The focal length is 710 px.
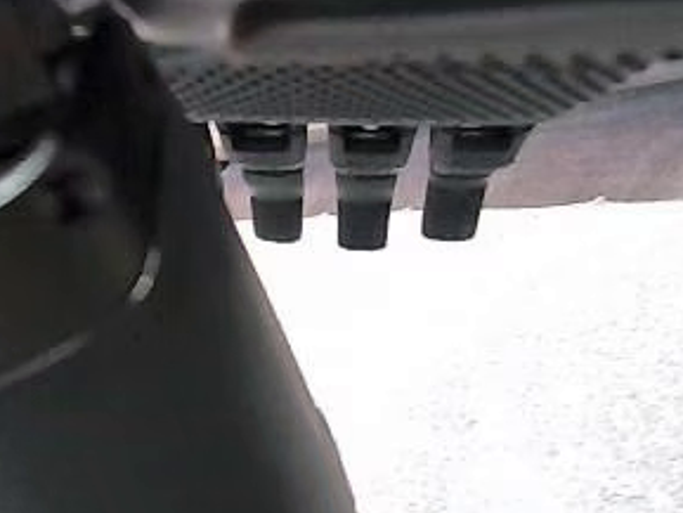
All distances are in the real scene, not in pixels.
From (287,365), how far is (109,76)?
3.6cm

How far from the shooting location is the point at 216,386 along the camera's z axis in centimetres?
7.0

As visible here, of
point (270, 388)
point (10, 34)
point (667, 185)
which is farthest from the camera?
point (667, 185)

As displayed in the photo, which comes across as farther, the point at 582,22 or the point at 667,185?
the point at 667,185

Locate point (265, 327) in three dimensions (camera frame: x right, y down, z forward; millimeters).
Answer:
(-8, 8, 77)

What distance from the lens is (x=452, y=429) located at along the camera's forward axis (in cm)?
73.2

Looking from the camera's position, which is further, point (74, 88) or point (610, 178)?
point (610, 178)

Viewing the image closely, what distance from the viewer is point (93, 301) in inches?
2.39

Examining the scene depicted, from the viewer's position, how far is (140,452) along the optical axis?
6.7 cm

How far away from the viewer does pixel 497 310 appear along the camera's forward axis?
81.8 cm

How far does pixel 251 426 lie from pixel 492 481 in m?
0.63

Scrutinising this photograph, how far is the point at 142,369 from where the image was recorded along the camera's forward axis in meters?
0.07

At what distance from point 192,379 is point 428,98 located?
0.135 feet

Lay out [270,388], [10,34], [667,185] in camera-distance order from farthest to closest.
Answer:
[667,185] → [270,388] → [10,34]

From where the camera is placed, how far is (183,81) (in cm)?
8.2

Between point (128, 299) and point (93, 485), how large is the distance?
19 millimetres

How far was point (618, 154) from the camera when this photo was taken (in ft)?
2.89

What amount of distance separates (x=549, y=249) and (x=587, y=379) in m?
0.20

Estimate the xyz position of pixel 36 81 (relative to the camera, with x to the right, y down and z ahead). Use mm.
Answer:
(-24, -14, 56)

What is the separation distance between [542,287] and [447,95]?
74.9cm

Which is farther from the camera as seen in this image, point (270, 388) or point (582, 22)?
point (270, 388)

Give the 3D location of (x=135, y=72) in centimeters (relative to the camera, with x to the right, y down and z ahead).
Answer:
(-1.8, -1.6, 6.2)

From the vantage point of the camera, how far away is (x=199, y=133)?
72mm
